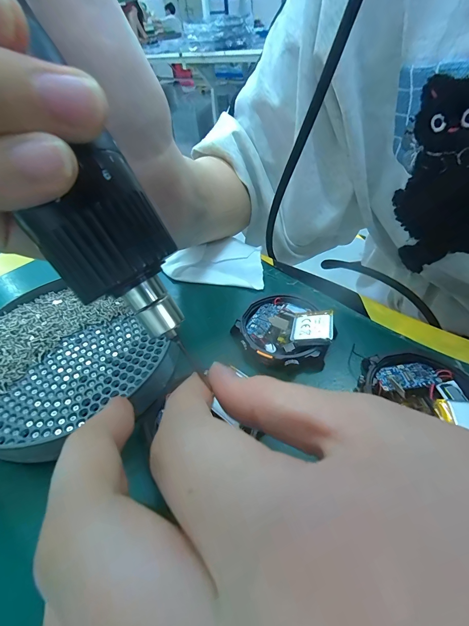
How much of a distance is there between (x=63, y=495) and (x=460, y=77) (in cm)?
21.6

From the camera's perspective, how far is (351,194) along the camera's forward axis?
23.0cm

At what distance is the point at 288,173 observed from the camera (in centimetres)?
17.3

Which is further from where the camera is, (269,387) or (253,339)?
(253,339)

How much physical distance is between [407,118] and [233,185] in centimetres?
12.9

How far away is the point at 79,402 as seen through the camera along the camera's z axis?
136 mm

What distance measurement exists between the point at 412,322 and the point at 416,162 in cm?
9.3

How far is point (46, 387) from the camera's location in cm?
14.3

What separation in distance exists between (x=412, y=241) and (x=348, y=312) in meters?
0.074

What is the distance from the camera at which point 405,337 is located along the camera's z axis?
0.158 meters

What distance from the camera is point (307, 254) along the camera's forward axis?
279 mm

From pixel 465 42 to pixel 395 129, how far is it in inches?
2.12

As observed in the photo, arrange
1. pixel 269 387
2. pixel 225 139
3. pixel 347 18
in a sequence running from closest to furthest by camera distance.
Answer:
pixel 269 387 → pixel 347 18 → pixel 225 139

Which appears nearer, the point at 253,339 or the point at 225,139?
the point at 253,339

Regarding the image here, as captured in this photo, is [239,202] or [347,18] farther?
[239,202]

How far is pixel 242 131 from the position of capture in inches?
9.24

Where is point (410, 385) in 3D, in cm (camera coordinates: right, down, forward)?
(8.2, 3.3, 13.2)

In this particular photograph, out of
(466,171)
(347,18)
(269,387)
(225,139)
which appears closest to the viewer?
(269,387)

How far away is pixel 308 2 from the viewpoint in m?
0.167

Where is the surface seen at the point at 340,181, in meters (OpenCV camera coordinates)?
(0.086, -0.106, 0.229)

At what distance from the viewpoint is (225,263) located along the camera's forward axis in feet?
0.713

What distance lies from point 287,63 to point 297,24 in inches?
0.75

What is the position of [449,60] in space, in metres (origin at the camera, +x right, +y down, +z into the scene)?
(0.103, -0.121, 0.136)
